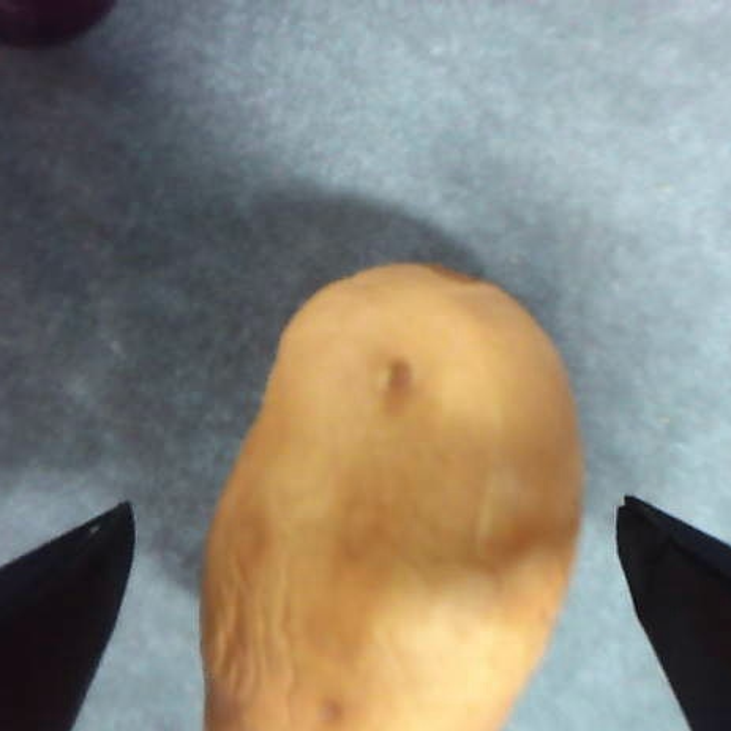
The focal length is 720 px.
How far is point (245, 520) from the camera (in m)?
0.104
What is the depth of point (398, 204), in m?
0.139
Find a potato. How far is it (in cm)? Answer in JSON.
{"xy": [398, 506], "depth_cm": 9.8}
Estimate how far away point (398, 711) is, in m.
0.103
